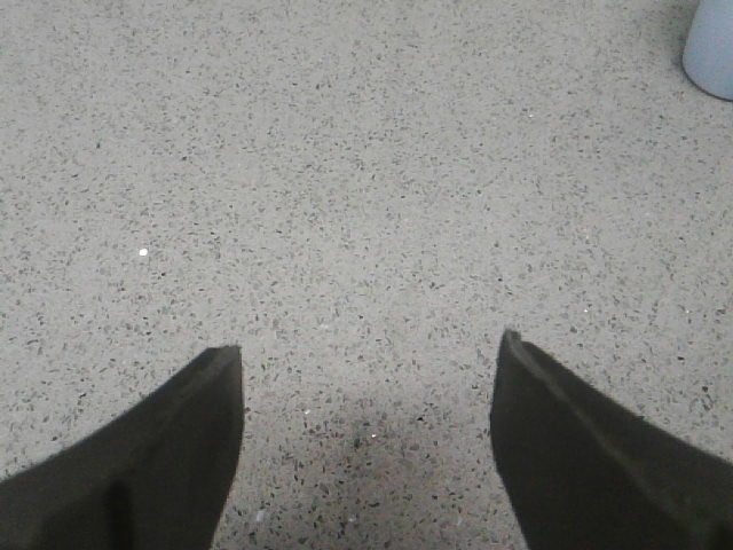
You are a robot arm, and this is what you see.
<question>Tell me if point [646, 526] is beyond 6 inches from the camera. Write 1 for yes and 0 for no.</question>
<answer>0</answer>
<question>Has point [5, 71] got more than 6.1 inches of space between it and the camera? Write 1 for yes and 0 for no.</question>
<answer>1</answer>
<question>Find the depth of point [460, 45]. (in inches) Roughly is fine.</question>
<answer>14 inches</answer>
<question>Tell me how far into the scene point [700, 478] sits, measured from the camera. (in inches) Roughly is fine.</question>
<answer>3 inches</answer>
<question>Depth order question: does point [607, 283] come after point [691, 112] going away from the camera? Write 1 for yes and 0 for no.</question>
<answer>0</answer>
